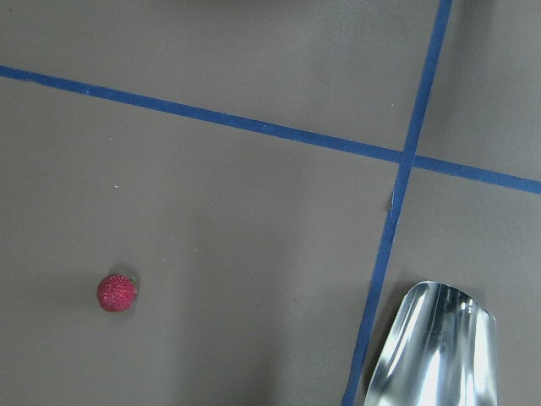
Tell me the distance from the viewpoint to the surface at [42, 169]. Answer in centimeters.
35.6 cm
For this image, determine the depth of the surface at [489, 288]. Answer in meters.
0.320 m
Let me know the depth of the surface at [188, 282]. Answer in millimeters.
343 mm
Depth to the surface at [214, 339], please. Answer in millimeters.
341 mm
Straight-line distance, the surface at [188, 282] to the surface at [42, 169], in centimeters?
16.9 cm
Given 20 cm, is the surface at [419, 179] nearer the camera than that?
No
